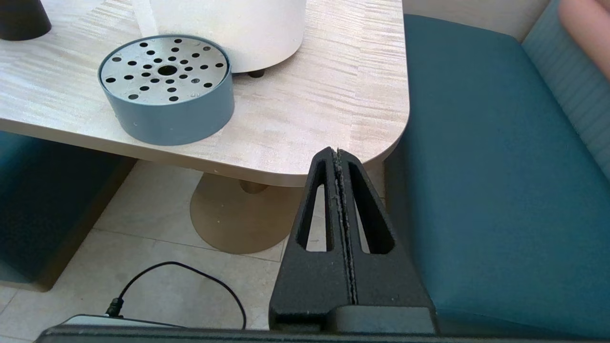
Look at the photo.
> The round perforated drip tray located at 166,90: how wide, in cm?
11.3 centimetres.
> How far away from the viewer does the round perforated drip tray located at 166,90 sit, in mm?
280 millimetres.
